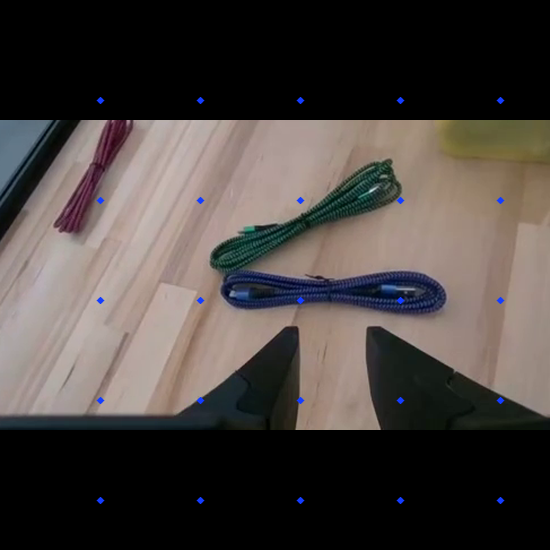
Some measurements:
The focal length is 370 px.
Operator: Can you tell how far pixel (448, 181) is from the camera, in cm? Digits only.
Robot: 27.9
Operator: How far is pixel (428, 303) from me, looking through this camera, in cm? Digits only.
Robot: 23.6
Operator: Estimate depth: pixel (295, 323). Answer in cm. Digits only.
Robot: 27.5
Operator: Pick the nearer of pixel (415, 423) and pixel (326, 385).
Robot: pixel (415, 423)
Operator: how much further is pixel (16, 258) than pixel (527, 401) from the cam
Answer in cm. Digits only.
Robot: 22.9
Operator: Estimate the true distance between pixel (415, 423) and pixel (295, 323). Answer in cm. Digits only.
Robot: 20.7
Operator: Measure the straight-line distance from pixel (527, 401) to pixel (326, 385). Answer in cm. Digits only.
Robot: 12.2
